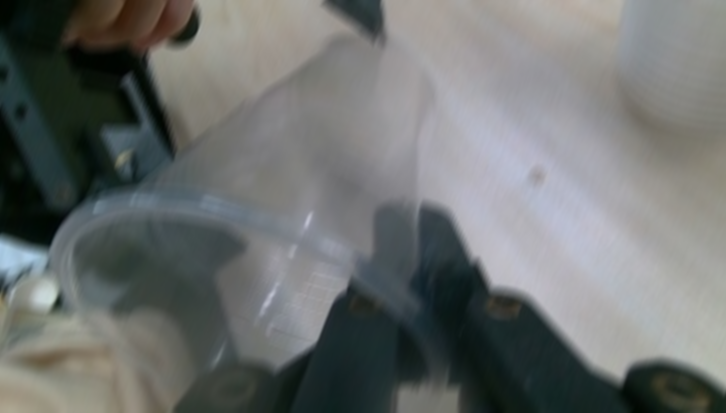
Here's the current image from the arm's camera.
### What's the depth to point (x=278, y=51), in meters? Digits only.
0.272

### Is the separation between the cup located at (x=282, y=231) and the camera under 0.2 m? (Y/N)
Y

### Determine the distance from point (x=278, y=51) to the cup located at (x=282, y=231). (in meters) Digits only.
0.226

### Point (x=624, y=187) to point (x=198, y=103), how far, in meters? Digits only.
0.253

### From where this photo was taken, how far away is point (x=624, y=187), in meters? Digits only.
0.152

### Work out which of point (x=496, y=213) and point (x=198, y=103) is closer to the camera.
point (x=496, y=213)

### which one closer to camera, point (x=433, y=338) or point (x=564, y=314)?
point (x=433, y=338)

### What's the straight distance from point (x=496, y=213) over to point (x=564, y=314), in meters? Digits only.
0.045

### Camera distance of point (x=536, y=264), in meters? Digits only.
0.154

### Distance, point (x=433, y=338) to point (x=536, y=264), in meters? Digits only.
0.093

